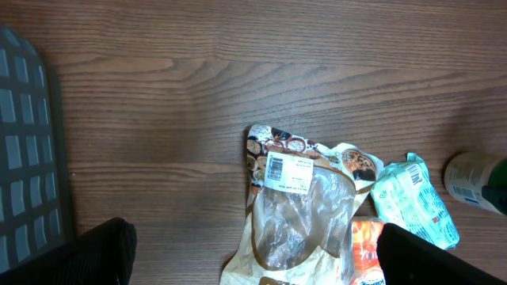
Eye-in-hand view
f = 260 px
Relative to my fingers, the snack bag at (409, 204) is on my right.
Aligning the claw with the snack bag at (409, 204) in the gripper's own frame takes 189 millimeters to the right and 133 millimeters down.
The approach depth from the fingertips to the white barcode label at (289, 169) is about 160 millimeters.
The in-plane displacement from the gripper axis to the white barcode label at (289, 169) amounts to 37 millimeters to the right and 71 millimeters down.
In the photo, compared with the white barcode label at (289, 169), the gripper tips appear lower.
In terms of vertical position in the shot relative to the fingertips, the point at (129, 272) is further down.
